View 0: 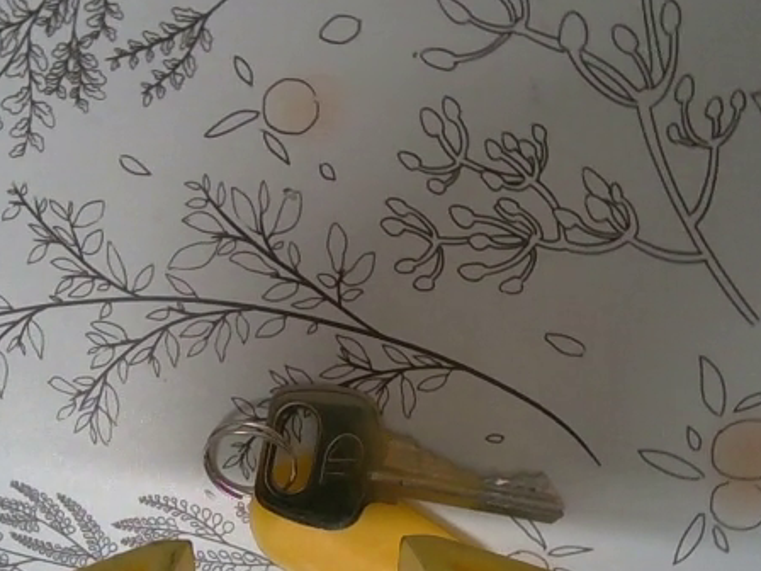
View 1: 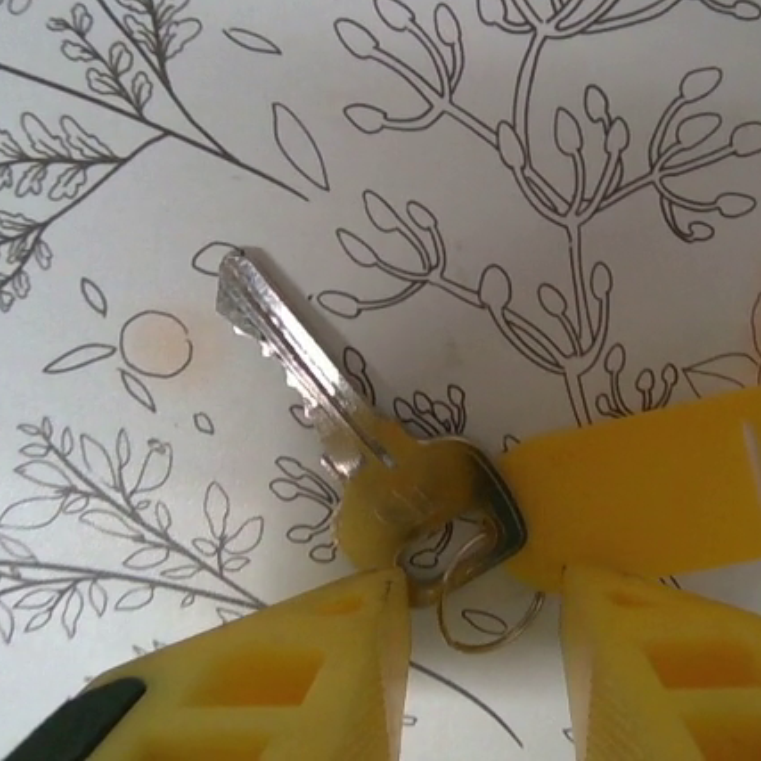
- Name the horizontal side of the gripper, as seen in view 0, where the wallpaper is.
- Left.
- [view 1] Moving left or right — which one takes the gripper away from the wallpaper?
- Left.
